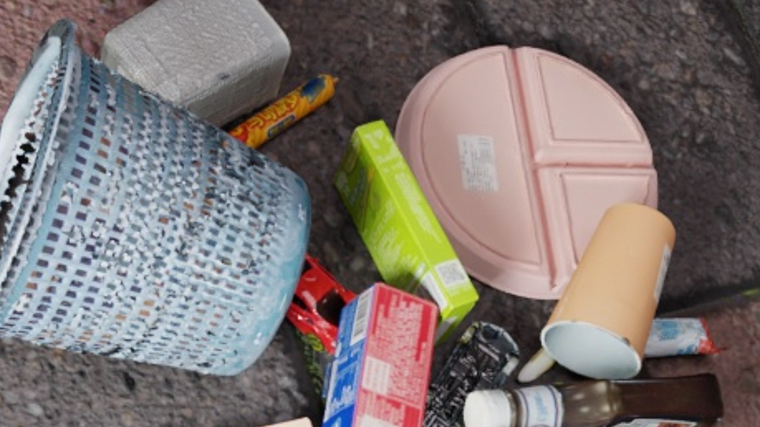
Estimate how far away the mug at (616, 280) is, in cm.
115.9
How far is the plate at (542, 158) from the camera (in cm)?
122.9
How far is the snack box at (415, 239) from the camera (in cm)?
113.8
